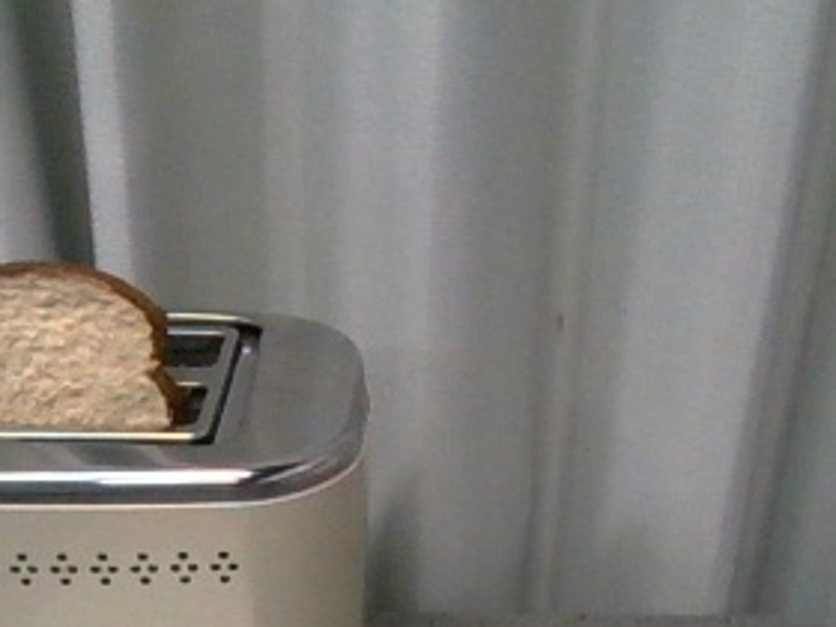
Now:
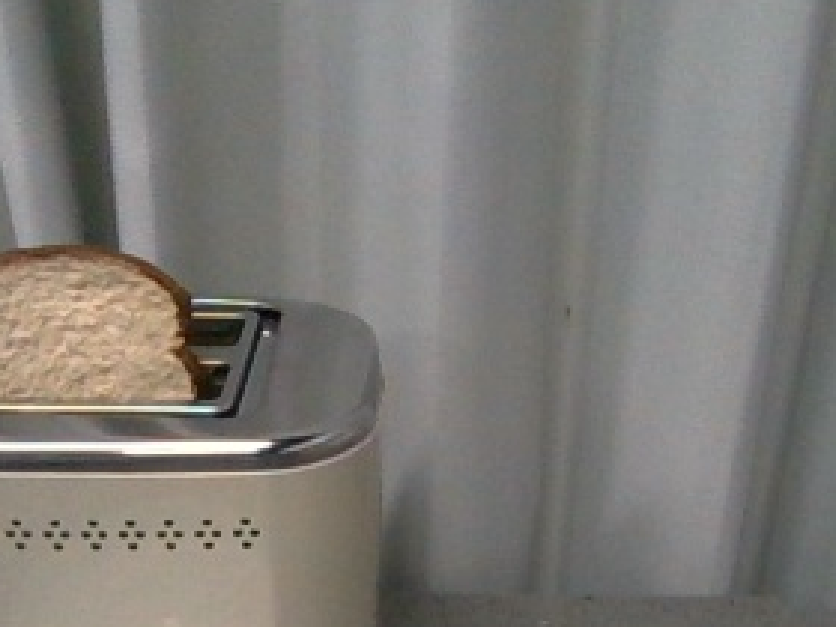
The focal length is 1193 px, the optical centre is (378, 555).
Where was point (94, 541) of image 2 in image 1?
[63, 576]
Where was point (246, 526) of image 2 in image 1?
[224, 560]
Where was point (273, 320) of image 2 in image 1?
[253, 337]
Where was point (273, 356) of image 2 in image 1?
[253, 377]
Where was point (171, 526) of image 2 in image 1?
[145, 560]
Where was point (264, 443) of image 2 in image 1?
[243, 472]
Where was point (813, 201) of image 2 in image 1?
[813, 210]
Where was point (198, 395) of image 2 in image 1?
[174, 419]
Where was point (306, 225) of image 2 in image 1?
[288, 233]
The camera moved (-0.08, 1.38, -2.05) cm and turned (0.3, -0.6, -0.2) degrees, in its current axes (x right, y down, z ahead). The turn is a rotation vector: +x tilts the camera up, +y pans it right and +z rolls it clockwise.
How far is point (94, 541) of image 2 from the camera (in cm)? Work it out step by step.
Match in image 1: (63, 576)
Lens distortion: small
Corrected for the turn = (63, 576) rotated by (-0.3, 0.6, 0.2) degrees = (76, 581)
Parallax in y = 581 - 541 = 40 px
Pixels from centre = 581 - 555 = 26 px
Depth = (focal length * move down - pixels from centre * move ahead) / parallax = (1193 * 1.38 - 26 * (-2.05)) / 40 = (1646.34 - (-53.3)) / 40 = 1699.64 / 40 = 42.5 cm
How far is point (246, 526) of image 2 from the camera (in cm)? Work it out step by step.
Match in image 1: (224, 560)
Lens distortion: small
Corrected for the turn = (224, 560) rotated by (-0.3, 0.6, 0.2) degrees = (237, 566)
Parallax in y = 566 - 526 = 40 px
Pixels from centre = 566 - 555 = 11 px
Depth = (focal length * move down - pixels from centre * move ahead) / parallax = (1193 * 1.38 - 11 * (-2.05)) / 40 = (1646.34 - (-22.55)) / 40 = 1668.89 / 40 = 41.7 cm
